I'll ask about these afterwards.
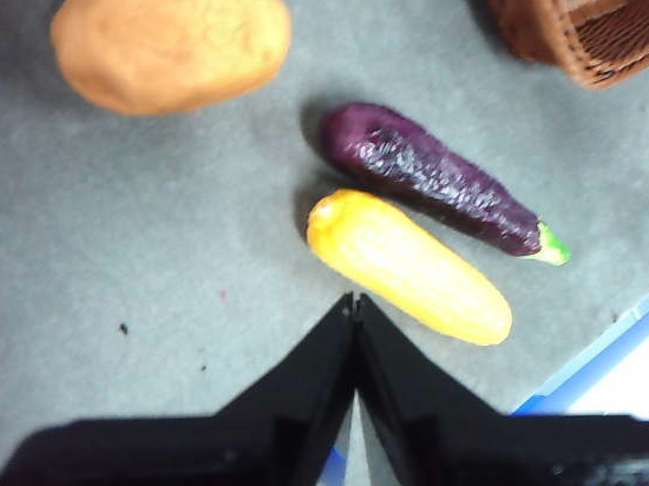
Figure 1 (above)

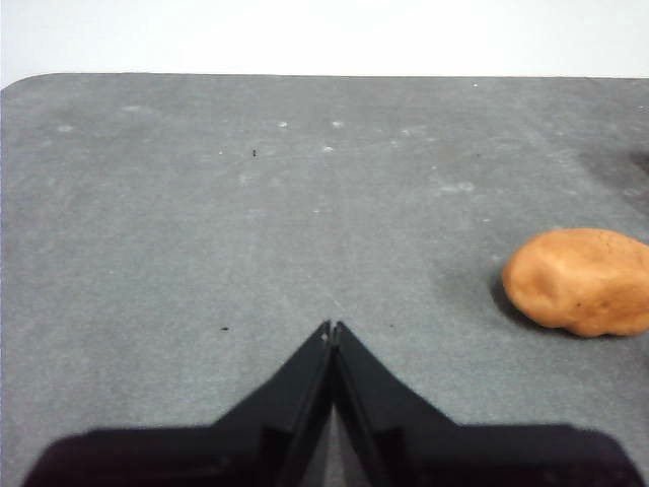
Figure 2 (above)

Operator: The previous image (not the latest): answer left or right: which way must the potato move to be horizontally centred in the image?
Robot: right
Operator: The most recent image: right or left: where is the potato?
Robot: right
